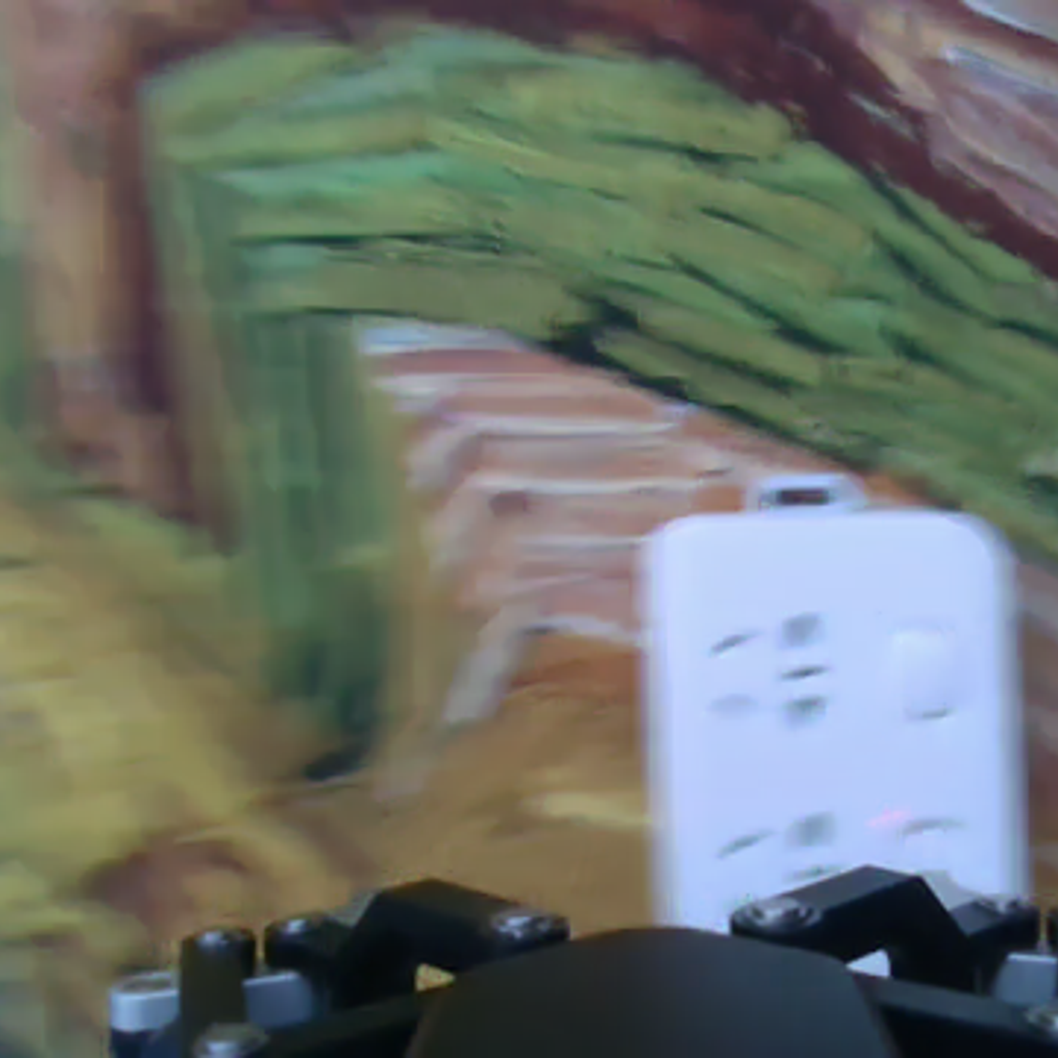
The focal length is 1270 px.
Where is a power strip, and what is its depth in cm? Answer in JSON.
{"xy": [830, 606], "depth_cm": 26.6}
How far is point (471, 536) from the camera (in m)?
0.287
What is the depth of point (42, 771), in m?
0.286
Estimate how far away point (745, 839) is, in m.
0.270
